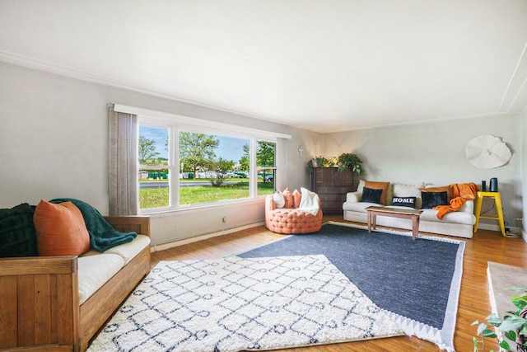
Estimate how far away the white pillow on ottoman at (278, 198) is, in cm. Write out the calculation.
Edge pixels: (276, 190), (282, 208)
Physical size ≈ 40.3 cm
Size in the image = √((282 − 276)² + (208 − 190)²) = 19 px
Focal length ≈ 240 px
Depth = focal length × physical size ÷ size in the image = 240 × 40.3 ÷ 19 = 509.1 cm
